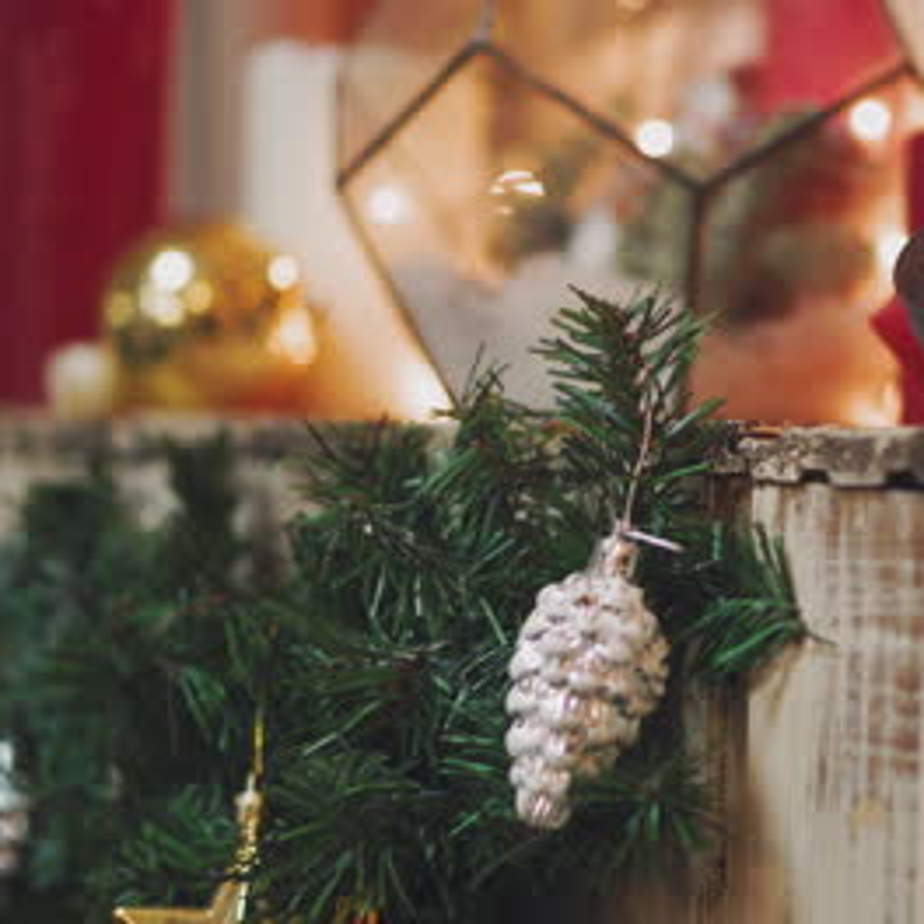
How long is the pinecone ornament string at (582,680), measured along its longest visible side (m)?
I make the pinecone ornament string at (582,680) about 0.073 metres.

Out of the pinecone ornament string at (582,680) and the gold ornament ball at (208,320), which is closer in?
The pinecone ornament string is nearer.

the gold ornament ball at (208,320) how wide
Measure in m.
Roughly 0.081 metres.

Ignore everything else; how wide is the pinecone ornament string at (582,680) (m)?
I'd put it at 0.036 metres.

